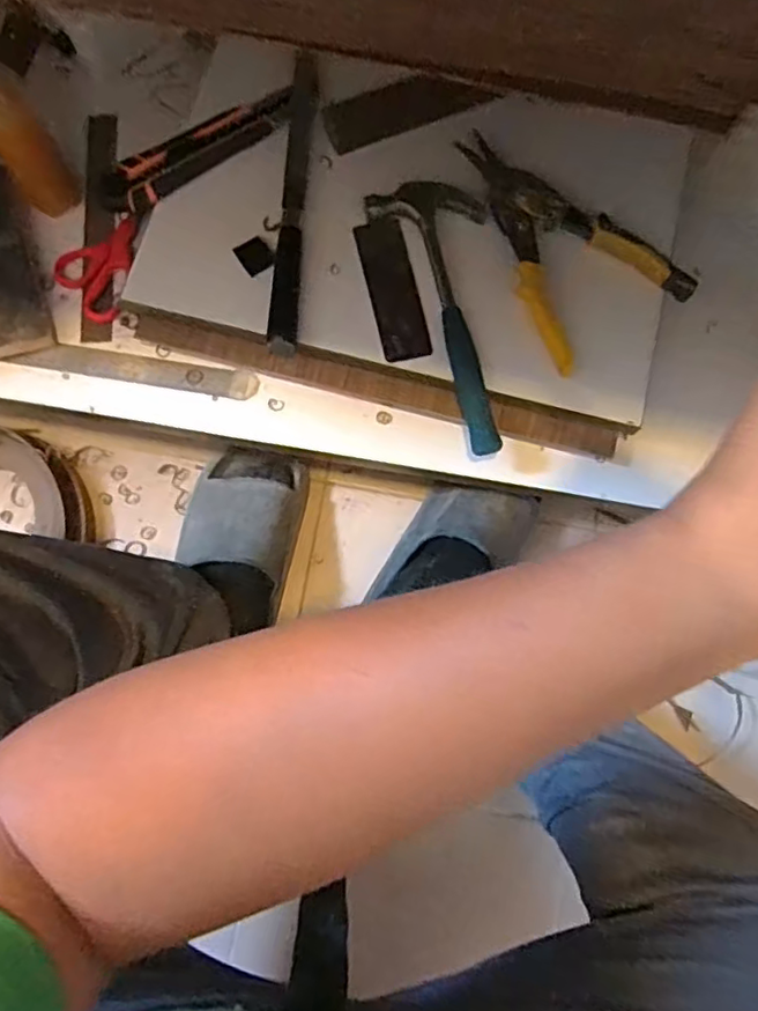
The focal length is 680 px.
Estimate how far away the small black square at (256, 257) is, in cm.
59.5
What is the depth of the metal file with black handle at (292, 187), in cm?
59.7
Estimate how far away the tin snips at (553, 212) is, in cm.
58.2
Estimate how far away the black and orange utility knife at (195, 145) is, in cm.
61.1
